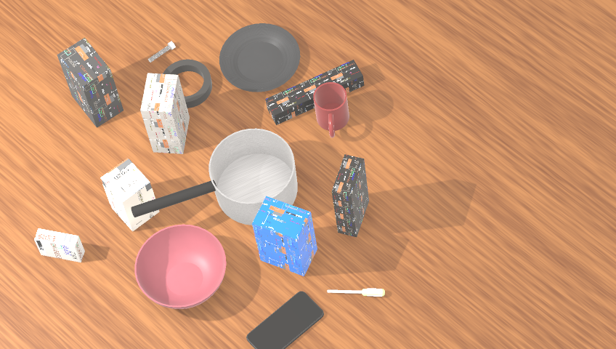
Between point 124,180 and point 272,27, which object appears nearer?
point 124,180

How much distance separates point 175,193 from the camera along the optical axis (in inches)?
148.25

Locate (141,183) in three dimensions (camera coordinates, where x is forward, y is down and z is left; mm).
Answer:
(3765, 18, 325)

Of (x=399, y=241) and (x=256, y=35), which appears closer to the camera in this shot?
(x=399, y=241)

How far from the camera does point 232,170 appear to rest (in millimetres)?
3901

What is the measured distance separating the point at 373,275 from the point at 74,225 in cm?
61.4

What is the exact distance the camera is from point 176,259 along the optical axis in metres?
3.81

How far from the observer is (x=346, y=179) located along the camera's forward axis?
3675 millimetres

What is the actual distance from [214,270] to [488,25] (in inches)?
30.97

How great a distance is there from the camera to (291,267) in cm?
376.2

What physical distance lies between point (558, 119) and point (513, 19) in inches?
10.22

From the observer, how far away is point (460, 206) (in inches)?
150.46

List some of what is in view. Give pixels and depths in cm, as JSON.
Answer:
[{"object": "pot", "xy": [241, 176], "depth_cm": 389.2}, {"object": "bowl", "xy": [180, 266], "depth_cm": 380.4}]

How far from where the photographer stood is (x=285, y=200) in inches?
149.78

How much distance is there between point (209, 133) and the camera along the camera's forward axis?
3953 millimetres

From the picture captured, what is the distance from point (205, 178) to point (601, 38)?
2.841ft

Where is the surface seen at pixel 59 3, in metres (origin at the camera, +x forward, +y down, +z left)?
(4.143, -0.367, 0.534)
